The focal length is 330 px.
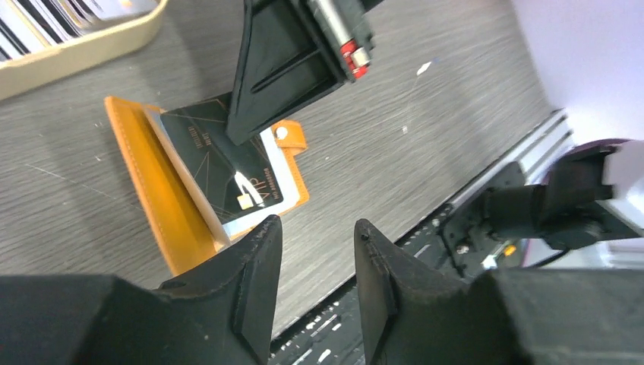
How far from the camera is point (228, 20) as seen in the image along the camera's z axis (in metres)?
0.269

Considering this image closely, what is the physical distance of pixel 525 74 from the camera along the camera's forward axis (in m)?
0.523

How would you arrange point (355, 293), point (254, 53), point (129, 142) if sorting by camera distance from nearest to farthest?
point (129, 142) < point (254, 53) < point (355, 293)

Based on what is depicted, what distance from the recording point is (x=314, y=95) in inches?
7.67

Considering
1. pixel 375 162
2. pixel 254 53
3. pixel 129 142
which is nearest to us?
pixel 129 142

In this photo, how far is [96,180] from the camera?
8.21 inches

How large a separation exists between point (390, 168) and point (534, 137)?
0.318 meters

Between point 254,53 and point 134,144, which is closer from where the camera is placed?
point 134,144

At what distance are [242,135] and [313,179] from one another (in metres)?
0.099

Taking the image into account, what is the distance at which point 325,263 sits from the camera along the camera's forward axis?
289 millimetres

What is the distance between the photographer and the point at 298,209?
0.282 m

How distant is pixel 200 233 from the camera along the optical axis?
200mm

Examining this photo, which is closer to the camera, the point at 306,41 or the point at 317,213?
the point at 306,41

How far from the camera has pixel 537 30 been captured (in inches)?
21.17

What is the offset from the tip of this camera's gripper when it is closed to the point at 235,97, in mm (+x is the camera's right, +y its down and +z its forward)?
(-49, -70, 46)

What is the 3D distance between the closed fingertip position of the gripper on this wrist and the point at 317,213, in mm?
142

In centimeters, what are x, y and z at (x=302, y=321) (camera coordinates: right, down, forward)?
(-1.6, 11.3, 27.2)

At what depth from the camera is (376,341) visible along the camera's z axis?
0.084m

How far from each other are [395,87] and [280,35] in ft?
0.684

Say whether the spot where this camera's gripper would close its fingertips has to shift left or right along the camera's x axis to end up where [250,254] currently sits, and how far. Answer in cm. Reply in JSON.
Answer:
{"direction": "left", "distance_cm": 1.9}

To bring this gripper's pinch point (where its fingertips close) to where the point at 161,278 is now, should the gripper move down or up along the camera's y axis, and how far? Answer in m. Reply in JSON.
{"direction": "down", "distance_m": 0.046}

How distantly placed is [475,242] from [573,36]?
397 millimetres

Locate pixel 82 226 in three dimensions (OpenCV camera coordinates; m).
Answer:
(-0.149, 0.026, 0.202)

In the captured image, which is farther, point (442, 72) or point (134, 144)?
point (442, 72)

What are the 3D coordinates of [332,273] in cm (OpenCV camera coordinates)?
(0.9, 7.9, 29.2)

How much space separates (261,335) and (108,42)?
0.634 feet

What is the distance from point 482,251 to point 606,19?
40.8cm
